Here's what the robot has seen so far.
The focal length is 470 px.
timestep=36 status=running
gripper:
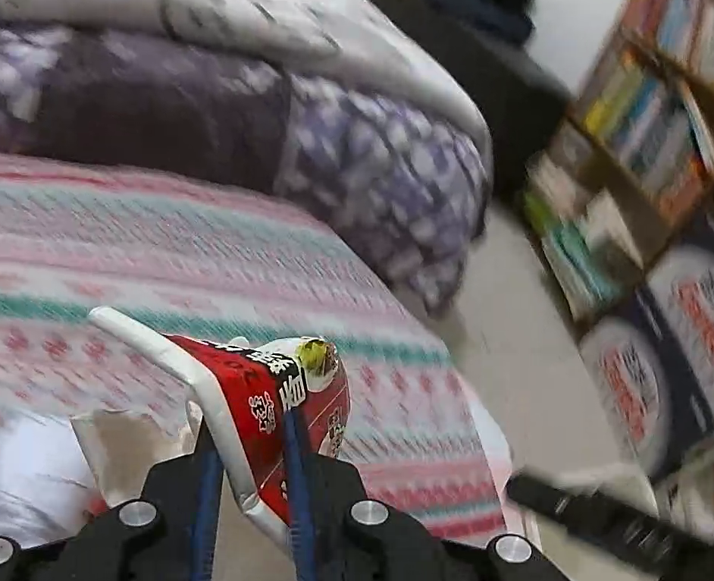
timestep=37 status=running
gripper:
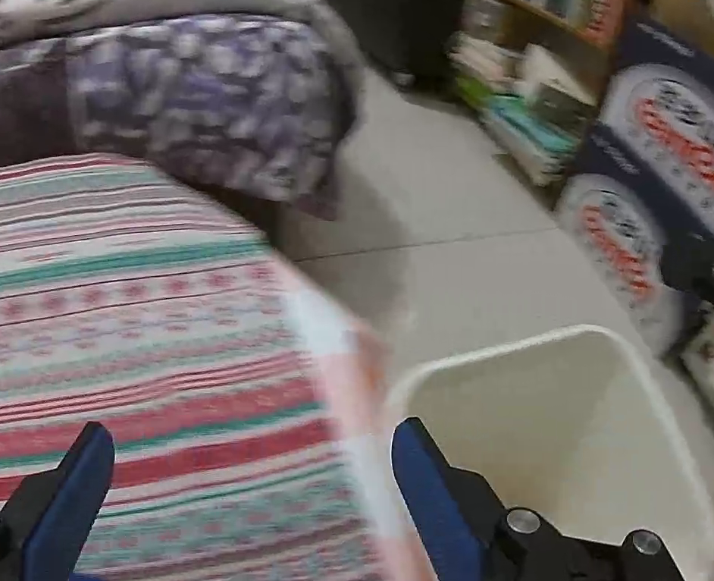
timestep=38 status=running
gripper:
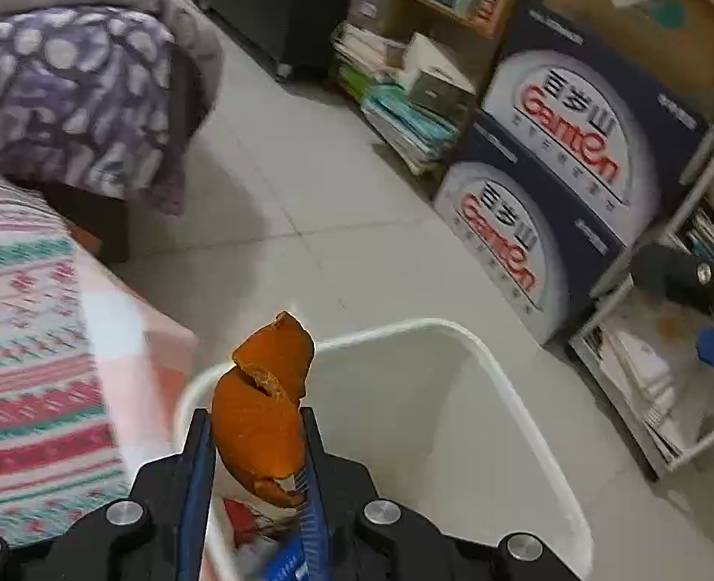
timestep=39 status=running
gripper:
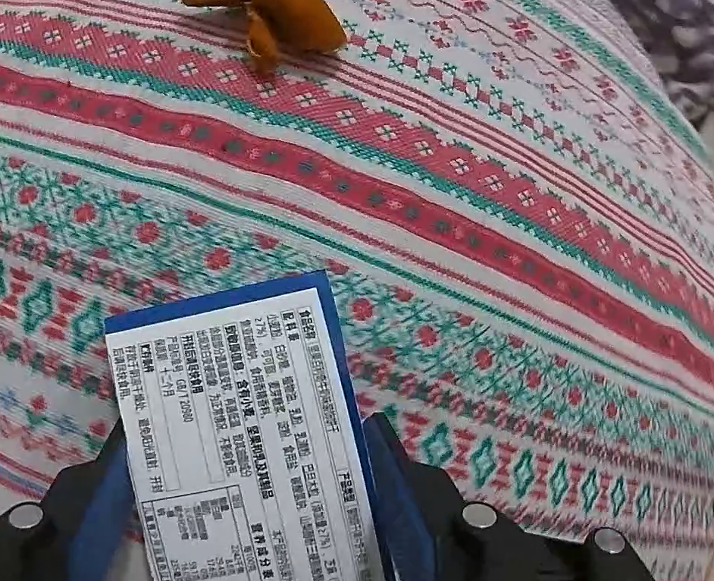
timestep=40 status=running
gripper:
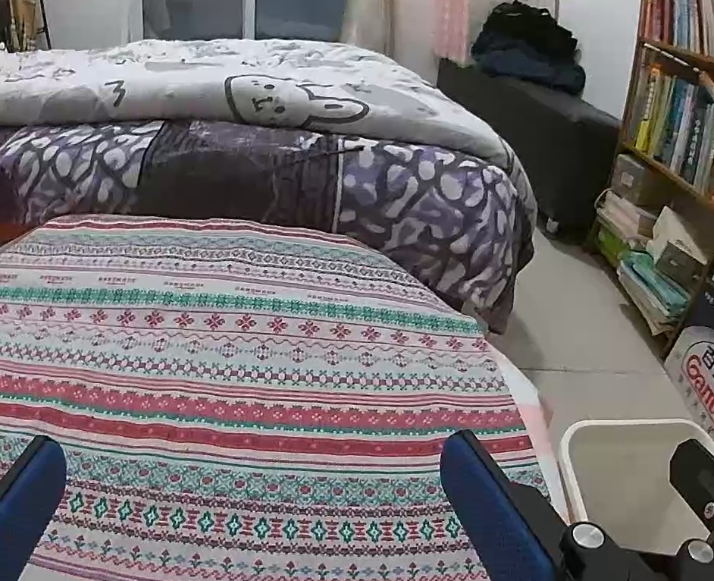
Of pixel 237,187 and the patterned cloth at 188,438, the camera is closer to the patterned cloth at 188,438.
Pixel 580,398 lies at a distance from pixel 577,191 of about 28.2 in.
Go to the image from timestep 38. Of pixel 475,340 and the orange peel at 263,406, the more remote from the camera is pixel 475,340.
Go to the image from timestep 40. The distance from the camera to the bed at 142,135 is 23.9 in.
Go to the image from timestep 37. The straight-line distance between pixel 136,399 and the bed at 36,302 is 4.3 in.
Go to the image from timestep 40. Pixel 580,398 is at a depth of 32.2 in.
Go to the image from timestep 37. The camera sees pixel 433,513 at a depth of 3.6 in.
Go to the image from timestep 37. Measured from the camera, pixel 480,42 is 40.4 in away.
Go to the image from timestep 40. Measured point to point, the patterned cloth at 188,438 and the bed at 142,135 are 19.3 in apart.
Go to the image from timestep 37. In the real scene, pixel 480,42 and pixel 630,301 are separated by 27.4 in, point to point.
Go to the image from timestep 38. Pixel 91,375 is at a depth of 8.8 in.
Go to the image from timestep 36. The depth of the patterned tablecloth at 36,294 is 10.7 in.
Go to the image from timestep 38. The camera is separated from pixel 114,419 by 8.4 in.
